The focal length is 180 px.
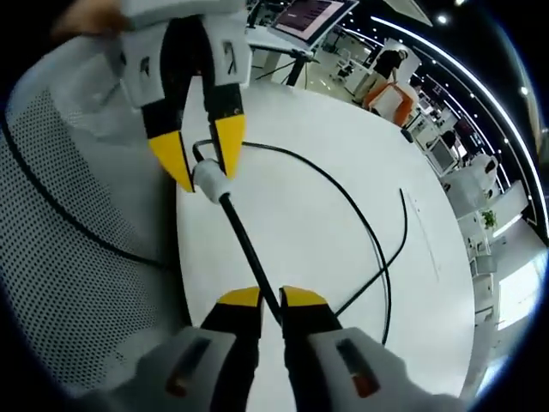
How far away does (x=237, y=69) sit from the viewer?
9.0cm

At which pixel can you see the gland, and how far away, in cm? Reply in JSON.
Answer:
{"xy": [209, 178], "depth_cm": 11.2}

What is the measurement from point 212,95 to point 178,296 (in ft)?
0.659

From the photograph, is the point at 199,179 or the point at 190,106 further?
the point at 190,106

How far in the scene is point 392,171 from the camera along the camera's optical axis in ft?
1.514

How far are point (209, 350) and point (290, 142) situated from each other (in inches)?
13.81

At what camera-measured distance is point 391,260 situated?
28.5 centimetres

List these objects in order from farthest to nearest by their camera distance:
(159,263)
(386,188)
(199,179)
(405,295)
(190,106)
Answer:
(386,188)
(190,106)
(405,295)
(159,263)
(199,179)

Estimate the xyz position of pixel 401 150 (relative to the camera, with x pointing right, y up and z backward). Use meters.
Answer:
(0.532, 0.240, -0.603)

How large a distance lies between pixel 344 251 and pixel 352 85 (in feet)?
15.160

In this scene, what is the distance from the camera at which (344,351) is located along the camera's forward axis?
0.154ft

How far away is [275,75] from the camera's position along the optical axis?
171.3 centimetres

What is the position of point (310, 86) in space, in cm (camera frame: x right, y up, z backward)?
(64.1, 222.0, -273.7)

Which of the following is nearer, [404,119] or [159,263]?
[159,263]

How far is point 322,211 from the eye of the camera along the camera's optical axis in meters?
0.284

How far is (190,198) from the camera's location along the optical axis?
0.723ft

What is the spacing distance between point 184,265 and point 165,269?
0.083 feet

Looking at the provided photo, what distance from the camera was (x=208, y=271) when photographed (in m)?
0.186
